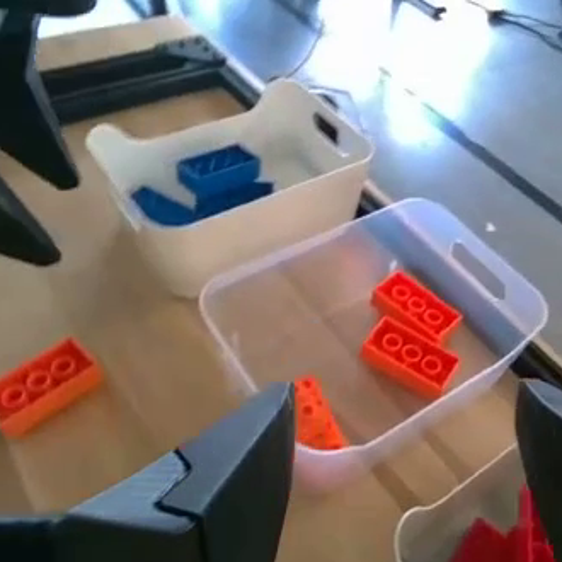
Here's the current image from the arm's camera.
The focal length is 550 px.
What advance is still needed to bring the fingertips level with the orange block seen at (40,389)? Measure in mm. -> 209 mm
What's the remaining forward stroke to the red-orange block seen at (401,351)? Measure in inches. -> 10.5 in
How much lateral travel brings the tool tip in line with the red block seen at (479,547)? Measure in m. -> Right by 0.057 m
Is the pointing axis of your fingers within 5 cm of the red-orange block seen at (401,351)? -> No
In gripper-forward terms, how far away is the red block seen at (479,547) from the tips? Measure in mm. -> 151 mm
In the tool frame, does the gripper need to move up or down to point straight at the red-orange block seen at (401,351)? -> Down
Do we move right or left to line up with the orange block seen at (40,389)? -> Left
